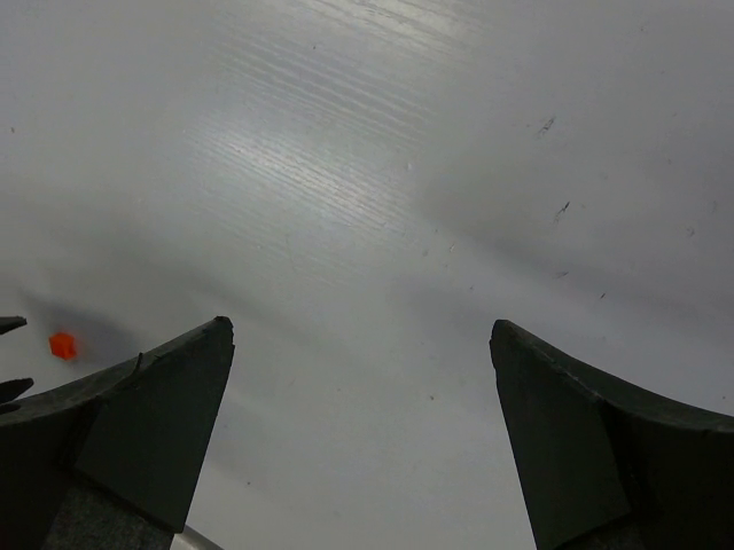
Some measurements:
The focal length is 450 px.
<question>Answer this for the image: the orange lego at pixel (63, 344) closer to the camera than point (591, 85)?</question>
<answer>No</answer>
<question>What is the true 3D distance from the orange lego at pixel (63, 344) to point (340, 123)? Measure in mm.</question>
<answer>They're about 292 millimeters apart.</answer>
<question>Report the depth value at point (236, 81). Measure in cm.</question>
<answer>Maybe 23 centimeters.</answer>
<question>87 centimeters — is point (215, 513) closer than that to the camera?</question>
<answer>Yes</answer>
